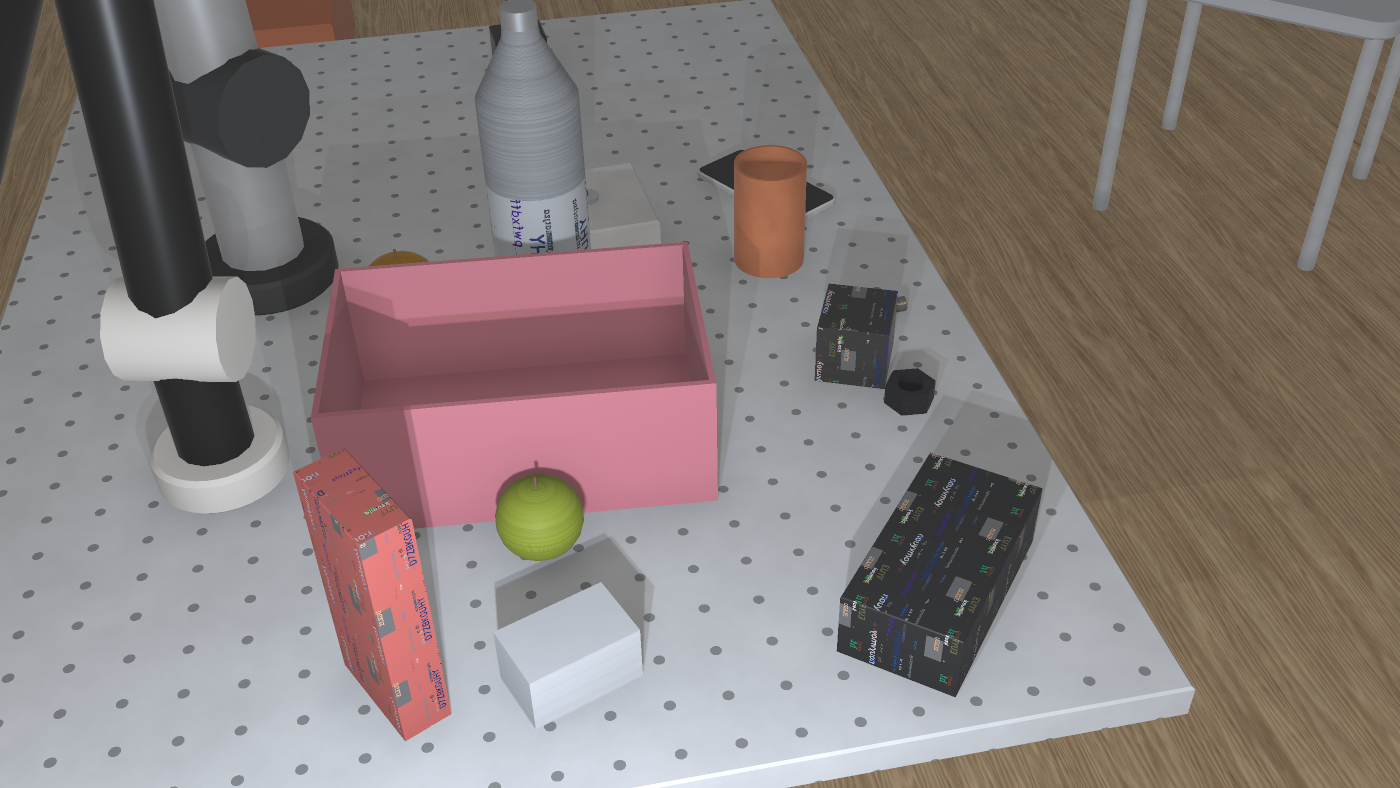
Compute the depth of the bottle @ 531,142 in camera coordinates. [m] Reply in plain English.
About 1.145m.

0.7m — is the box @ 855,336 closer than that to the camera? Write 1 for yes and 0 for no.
0

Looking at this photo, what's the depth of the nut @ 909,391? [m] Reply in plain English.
Roughly 1.181m from the viewpoint.

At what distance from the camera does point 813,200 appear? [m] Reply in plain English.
Looks like 1.457m.

